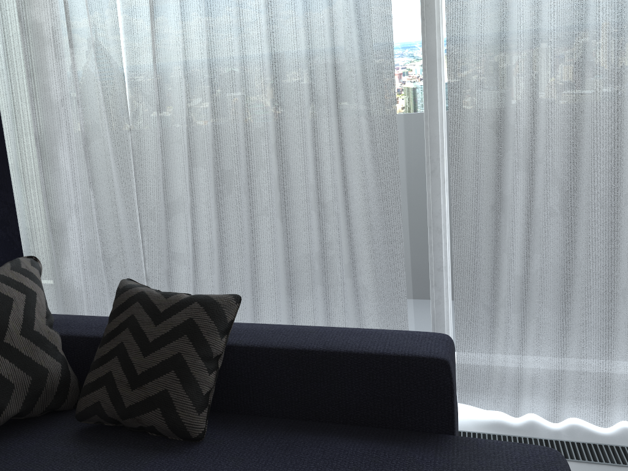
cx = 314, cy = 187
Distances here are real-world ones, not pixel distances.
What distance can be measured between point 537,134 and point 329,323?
1038 mm

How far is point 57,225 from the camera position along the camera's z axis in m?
2.41

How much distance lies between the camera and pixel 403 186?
2105 millimetres

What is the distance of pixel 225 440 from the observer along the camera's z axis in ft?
4.52

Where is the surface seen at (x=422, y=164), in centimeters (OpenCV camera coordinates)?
(41, -9, 207)

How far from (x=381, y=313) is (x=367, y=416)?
2.19 feet

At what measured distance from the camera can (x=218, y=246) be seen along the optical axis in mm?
2201

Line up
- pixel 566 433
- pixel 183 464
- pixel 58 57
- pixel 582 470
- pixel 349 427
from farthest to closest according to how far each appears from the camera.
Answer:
pixel 58 57
pixel 566 433
pixel 582 470
pixel 349 427
pixel 183 464

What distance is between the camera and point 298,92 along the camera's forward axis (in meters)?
2.09

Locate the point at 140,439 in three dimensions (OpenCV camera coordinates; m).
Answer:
(-0.45, 0.65, 1.40)

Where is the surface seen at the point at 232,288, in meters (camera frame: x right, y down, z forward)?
(-0.34, 0.42, 2.24)

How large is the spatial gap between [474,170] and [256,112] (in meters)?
0.86

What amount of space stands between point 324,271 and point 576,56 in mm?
1153

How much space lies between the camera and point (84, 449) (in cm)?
137

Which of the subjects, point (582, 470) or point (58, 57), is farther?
point (58, 57)

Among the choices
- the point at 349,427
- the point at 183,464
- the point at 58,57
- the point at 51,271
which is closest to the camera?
the point at 183,464

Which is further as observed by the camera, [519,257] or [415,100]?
[415,100]

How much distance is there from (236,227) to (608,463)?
1511 millimetres

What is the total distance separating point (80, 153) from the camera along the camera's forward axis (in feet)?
7.76

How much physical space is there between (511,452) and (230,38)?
5.49 feet

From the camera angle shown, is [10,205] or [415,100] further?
[10,205]

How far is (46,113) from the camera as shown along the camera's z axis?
2356 millimetres

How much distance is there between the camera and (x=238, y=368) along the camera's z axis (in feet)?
5.05
